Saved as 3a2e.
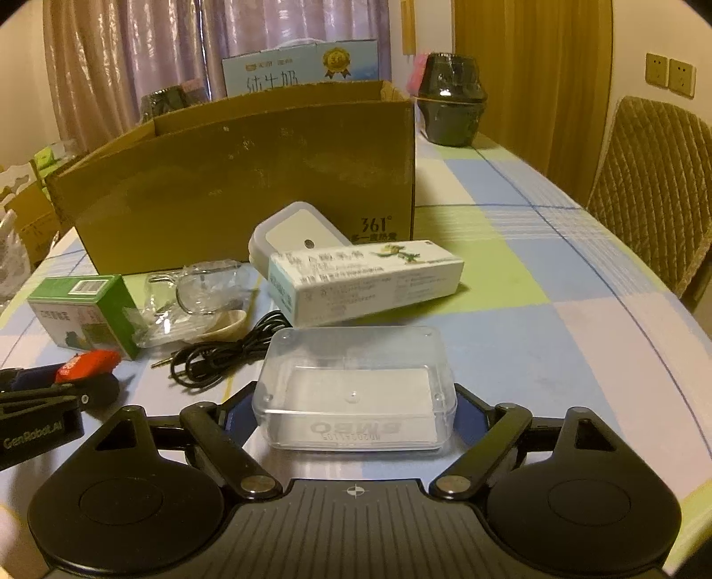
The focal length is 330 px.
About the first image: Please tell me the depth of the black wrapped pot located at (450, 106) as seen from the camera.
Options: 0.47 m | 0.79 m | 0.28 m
0.47 m
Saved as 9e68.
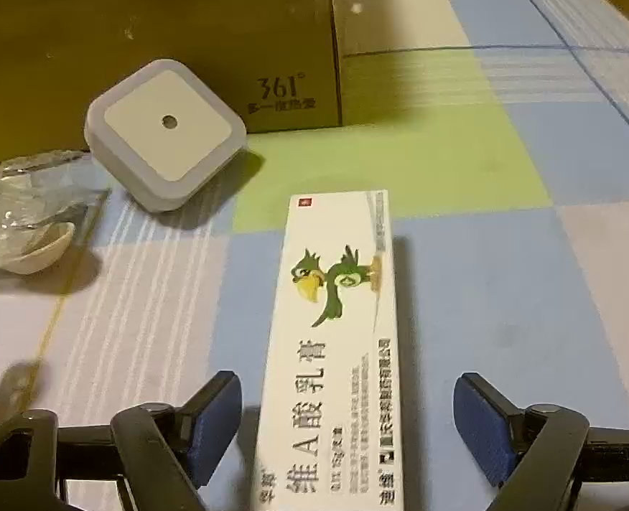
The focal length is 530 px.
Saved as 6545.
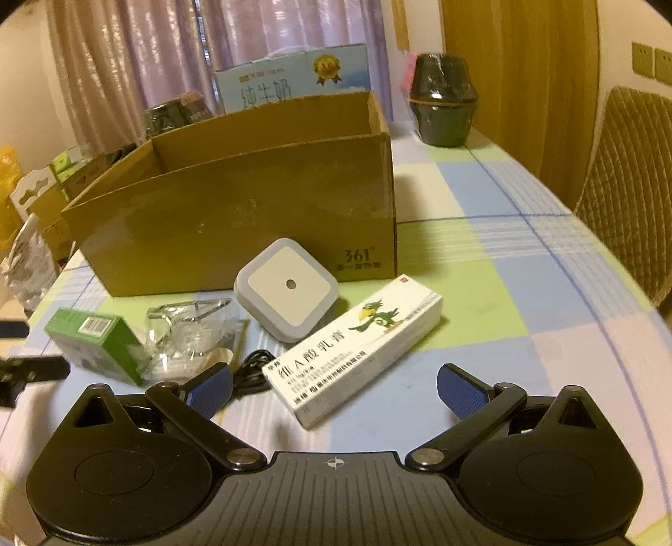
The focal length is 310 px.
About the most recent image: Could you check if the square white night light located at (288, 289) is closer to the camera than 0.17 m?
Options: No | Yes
No
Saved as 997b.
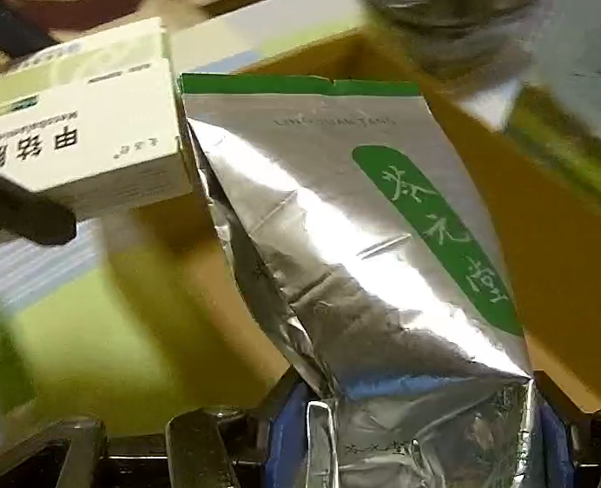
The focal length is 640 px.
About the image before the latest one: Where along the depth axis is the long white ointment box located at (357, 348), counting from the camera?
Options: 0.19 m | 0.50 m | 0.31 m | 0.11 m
0.19 m
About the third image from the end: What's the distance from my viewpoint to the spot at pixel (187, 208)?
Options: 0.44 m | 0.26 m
0.26 m
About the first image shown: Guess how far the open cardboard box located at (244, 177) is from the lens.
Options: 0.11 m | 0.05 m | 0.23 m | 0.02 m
0.23 m
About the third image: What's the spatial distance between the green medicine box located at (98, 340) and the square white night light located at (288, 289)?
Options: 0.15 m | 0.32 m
0.15 m
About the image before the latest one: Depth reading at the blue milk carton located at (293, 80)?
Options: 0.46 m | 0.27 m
0.46 m
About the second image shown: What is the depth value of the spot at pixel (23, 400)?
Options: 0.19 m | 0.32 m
0.19 m
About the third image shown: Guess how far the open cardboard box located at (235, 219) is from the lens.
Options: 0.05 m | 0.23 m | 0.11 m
0.23 m
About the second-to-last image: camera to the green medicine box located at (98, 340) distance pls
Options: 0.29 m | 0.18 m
0.18 m
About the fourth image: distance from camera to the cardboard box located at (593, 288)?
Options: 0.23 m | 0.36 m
0.36 m
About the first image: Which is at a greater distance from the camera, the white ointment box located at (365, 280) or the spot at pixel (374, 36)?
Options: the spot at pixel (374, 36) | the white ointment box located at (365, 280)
the spot at pixel (374, 36)
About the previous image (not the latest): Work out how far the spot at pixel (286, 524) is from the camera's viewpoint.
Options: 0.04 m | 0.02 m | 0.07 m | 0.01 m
0.04 m
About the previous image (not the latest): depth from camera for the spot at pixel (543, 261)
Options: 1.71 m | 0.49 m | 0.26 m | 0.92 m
0.26 m
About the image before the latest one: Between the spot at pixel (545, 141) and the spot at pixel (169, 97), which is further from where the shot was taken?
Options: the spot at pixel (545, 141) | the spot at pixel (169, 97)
the spot at pixel (169, 97)
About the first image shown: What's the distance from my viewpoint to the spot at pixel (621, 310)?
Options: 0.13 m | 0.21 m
0.21 m
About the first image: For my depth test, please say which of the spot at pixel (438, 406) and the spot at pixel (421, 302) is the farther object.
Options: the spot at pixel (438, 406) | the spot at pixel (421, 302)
the spot at pixel (421, 302)
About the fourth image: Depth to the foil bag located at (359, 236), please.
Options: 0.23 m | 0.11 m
0.11 m
